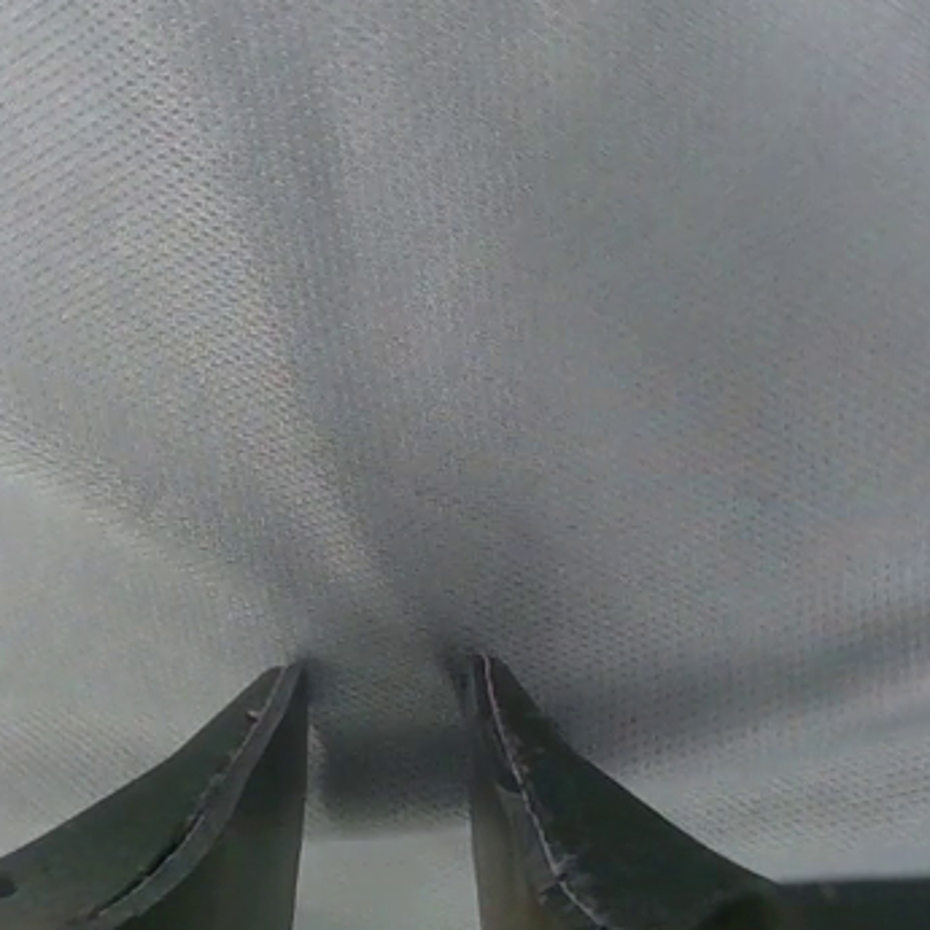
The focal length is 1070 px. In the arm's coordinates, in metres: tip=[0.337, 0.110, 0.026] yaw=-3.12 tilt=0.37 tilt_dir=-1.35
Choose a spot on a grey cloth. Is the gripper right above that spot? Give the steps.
Grey cloth: at (713, 308)
Where the gripper would land: (383, 684)
Offset right in the image ≈ 0.038 m
Offset up in the image ≈ 0.055 m
Image right, in the arm's axes = (cos(yaw), sin(yaw)) = (cos(-3.12), sin(-3.12)) = (-1.000, -0.022)
Image up, in the arm's axes = (-sin(yaw), cos(yaw)) = (0.022, -1.000)
Move = offset right · image right + offset up · image up = 0.038 · (-1.000, -0.022) + 0.055 · (0.022, -1.000) = (-0.037, -0.056) m
Target = tip + move = (0.337, 0.110) + (-0.037, -0.056) = (0.300, 0.054) m
Length of the move = √((-0.037)² + (-0.056)²) = 0.067 m
Lined up (within 0.02 m)? 0.067 ≥ 0.02, so no
